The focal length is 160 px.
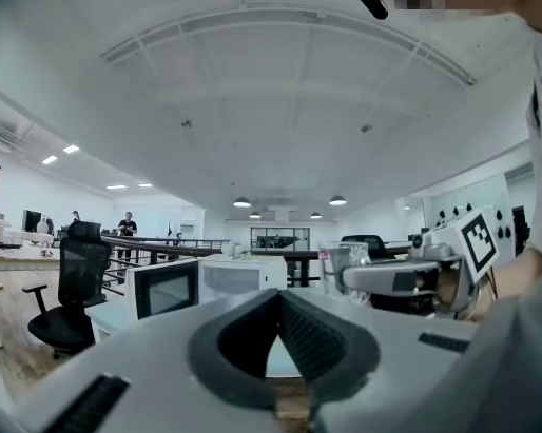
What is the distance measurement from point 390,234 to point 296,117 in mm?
4640

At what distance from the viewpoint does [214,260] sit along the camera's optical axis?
2.394 feet

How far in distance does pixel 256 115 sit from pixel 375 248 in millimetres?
3242

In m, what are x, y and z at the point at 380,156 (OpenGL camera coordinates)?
(3.158, 1.743, -3.838)

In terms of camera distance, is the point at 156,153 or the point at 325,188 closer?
the point at 156,153

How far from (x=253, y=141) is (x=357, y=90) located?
260.7 cm

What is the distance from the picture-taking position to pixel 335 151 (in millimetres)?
3912

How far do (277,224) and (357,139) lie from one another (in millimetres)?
6309

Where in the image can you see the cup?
(349, 262)

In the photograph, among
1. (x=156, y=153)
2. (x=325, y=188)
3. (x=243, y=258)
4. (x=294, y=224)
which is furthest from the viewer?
(x=294, y=224)

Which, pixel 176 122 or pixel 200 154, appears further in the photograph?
pixel 200 154

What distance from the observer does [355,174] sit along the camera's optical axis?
4.976 metres

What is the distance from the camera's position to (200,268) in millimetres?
715

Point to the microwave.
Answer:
[228,277]

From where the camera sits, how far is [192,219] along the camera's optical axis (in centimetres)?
613.1

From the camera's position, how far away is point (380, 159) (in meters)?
3.947

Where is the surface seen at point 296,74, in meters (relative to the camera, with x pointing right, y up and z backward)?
(0.376, 2.255, -1.965)

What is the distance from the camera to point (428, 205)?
402.7cm

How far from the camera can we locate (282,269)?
2.229 ft
